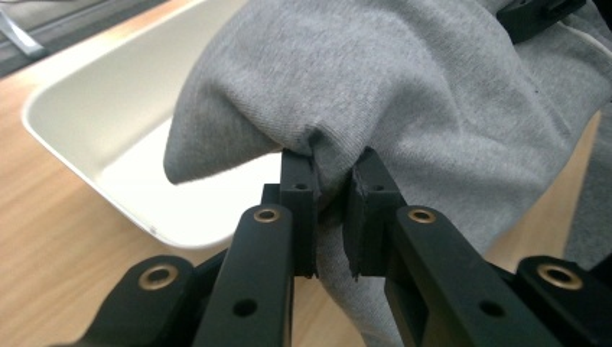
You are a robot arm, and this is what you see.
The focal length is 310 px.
Tell me by how much the surface at column 345, row 153 is farther from the camera than the surface at column 276, row 249. Roughly is fine. 1 inch
Answer this for the image: the white bin seen at column 108, row 109 closer to the camera than the grey cloth seen at column 403, row 93? Return a boolean. false
Please tell me whether the surface at column 108, row 94 or the surface at column 504, row 61 is farther from the camera. the surface at column 108, row 94
i need the depth for the surface at column 312, row 164
Roughly is fine. 4 inches
Is the separation between the surface at column 155, row 269 and the camera under 6 inches? Return a boolean. true
how far between the surface at column 276, row 249 and the surface at column 155, row 269
Roughly is fine. 1 inch
